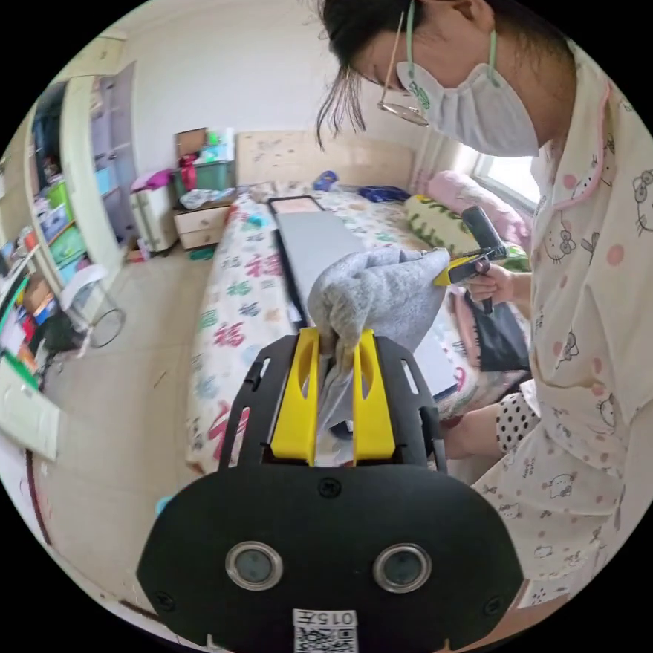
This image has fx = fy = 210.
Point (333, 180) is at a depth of 8 ft.
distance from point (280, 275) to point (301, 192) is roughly 6 ft
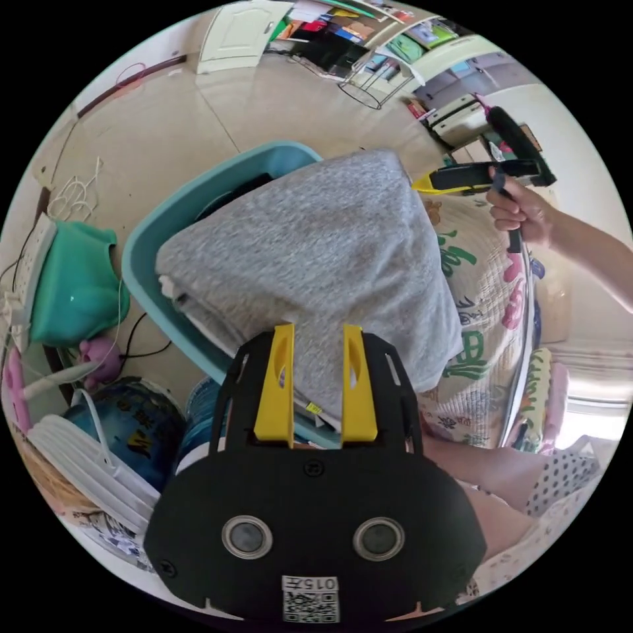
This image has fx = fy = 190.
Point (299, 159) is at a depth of 1 ft.
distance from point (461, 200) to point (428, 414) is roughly 3 ft
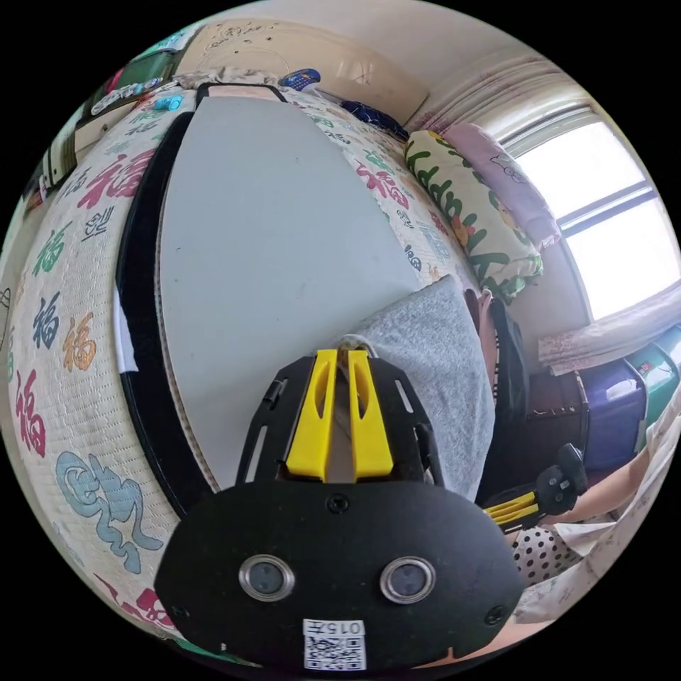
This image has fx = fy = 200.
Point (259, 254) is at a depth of 1 ft.
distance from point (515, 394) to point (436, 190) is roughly 4 ft
